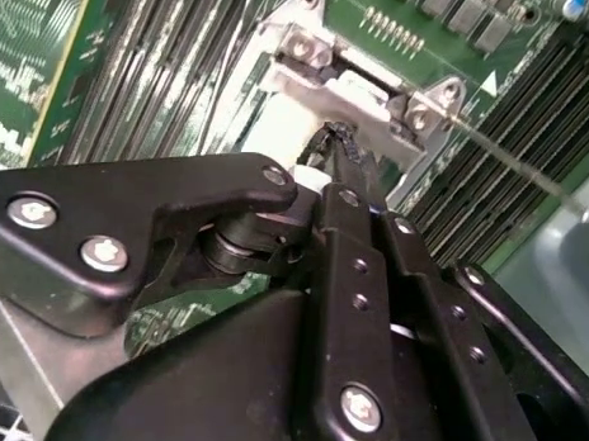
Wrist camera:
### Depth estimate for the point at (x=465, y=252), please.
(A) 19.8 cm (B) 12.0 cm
(A) 19.8 cm

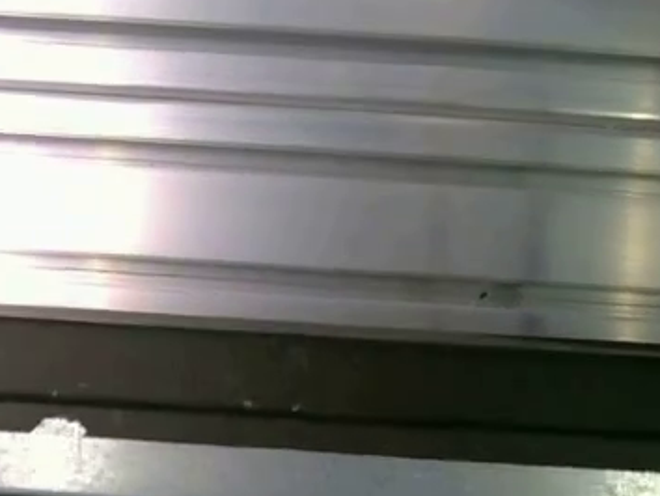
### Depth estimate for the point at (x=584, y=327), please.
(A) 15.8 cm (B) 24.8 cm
(B) 24.8 cm

